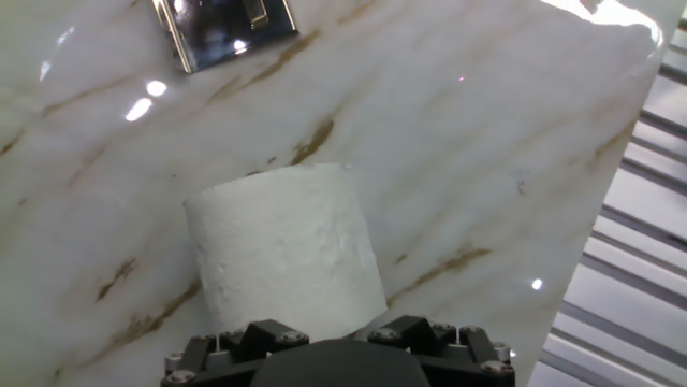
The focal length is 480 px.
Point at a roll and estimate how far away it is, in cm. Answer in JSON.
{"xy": [277, 227], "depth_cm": 28.2}
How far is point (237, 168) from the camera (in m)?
0.387
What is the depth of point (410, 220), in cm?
37.4
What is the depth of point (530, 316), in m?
0.363
